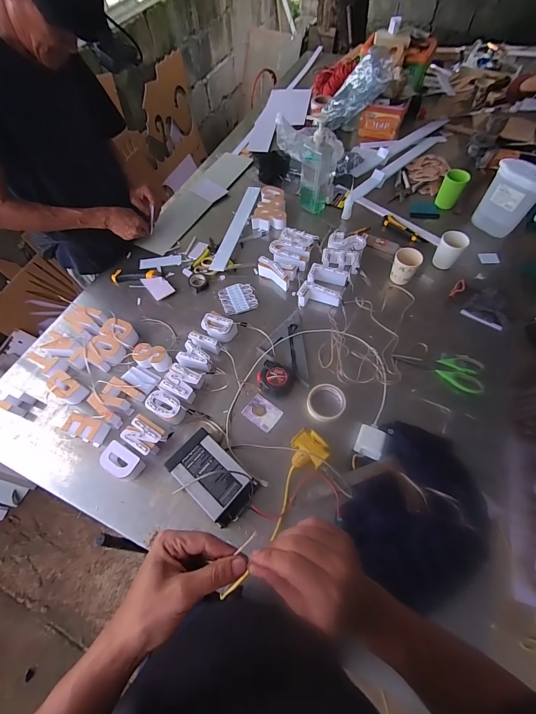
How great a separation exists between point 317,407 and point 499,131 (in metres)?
1.551

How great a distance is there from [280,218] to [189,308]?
0.466 meters

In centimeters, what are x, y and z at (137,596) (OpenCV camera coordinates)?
(-11.8, 21.5, 27.9)

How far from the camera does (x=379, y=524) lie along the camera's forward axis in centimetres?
61.0

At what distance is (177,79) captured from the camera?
202.0 cm

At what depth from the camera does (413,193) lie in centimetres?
116.7

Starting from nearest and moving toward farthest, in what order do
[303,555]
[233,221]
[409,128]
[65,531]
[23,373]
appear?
[303,555] < [23,373] < [233,221] < [65,531] < [409,128]

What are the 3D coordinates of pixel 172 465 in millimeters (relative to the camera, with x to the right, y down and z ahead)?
(-202, 230, 657)

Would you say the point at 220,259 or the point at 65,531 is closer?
the point at 220,259

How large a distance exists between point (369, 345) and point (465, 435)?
0.301 metres

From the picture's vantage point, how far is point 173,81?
78.23 inches

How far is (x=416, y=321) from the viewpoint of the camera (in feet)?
2.851

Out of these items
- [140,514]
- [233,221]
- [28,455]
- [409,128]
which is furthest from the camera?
[409,128]

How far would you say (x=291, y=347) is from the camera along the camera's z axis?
834 mm

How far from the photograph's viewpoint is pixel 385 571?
57.9 centimetres

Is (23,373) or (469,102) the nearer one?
(23,373)

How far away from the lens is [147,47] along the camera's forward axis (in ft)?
5.637

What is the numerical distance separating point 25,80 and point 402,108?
4.379 feet

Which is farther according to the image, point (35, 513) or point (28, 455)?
point (35, 513)

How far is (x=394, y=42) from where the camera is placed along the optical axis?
4.681 ft

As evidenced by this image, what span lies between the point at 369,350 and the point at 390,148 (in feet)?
3.332

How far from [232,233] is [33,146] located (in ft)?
1.818

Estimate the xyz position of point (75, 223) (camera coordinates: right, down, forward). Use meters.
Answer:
(-0.519, -0.361, 0.839)
